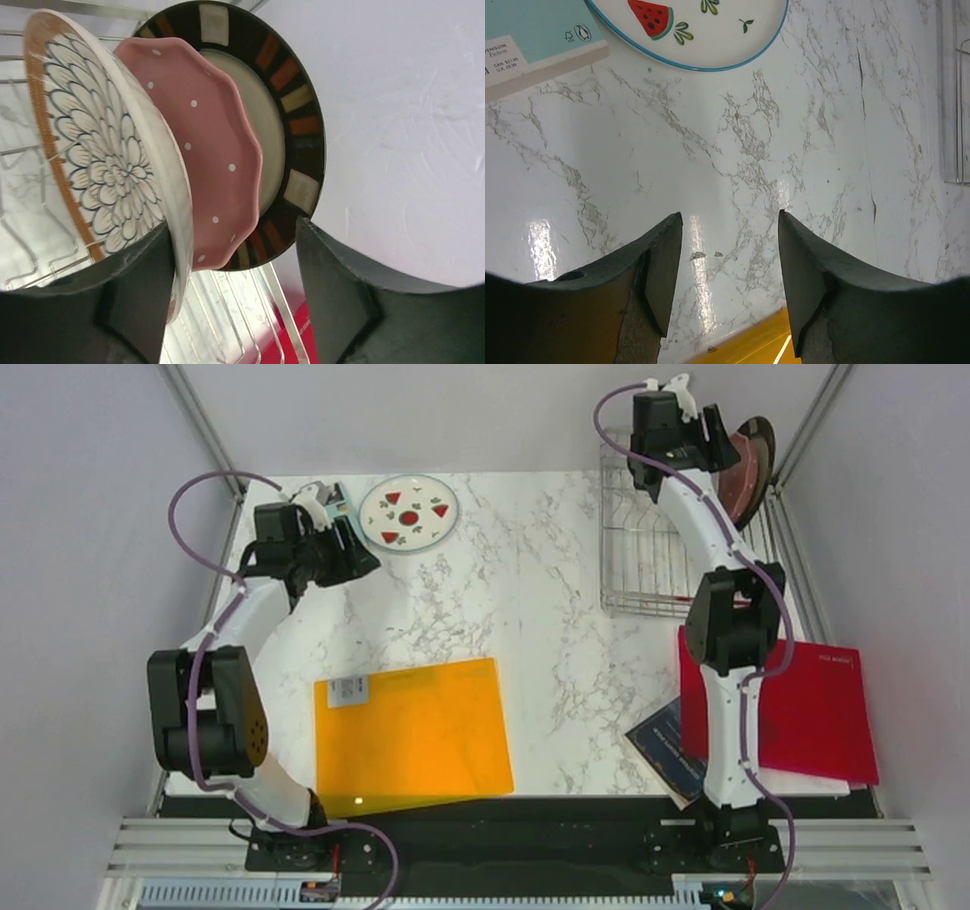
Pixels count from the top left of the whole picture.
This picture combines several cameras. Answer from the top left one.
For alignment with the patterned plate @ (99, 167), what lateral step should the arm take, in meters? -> Estimate: 0.100 meters left.
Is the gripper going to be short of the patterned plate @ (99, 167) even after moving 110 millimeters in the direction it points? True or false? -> False
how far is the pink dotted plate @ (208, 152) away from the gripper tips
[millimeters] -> Distance is 92 millimeters.
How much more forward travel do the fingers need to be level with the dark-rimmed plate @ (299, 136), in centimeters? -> Estimated 7.9 centimeters.
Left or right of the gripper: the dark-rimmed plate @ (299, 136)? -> The dark-rimmed plate @ (299, 136)? right.
